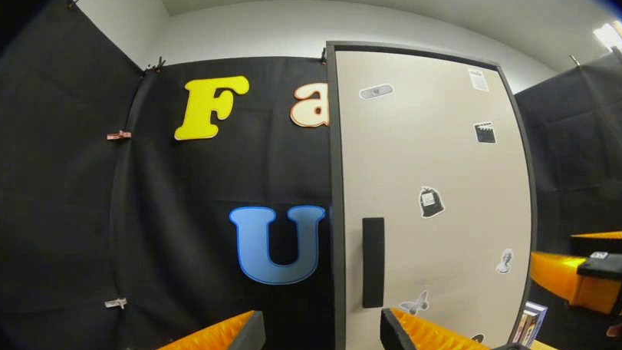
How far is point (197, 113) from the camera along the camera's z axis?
88.2 cm

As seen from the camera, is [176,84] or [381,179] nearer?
[381,179]

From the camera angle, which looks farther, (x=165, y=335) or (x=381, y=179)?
(x=165, y=335)

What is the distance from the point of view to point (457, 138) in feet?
1.187

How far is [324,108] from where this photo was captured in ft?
3.170

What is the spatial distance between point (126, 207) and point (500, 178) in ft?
3.699

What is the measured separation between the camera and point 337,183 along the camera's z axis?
362mm

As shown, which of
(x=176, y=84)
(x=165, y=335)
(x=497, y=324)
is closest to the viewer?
(x=497, y=324)

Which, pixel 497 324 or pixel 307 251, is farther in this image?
pixel 307 251

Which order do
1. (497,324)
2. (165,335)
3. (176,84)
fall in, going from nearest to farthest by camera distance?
(497,324) < (165,335) < (176,84)

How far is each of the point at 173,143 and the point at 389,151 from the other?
825 millimetres

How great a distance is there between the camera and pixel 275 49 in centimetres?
103.3

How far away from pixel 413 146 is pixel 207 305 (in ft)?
2.894

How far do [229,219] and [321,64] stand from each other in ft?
2.847

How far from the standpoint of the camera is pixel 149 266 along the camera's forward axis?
724 millimetres

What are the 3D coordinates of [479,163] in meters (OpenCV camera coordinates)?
(0.286, -0.030, 0.348)

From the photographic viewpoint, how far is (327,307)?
74.5 centimetres

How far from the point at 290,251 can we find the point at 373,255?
52.4 cm

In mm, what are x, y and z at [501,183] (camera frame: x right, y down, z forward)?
(331, 8, 335)

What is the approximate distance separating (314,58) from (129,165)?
934 millimetres

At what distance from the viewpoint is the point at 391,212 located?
1.133 ft

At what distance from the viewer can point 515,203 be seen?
324 mm

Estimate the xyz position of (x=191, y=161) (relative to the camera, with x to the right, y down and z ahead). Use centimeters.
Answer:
(-44.6, -6.5, 84.0)
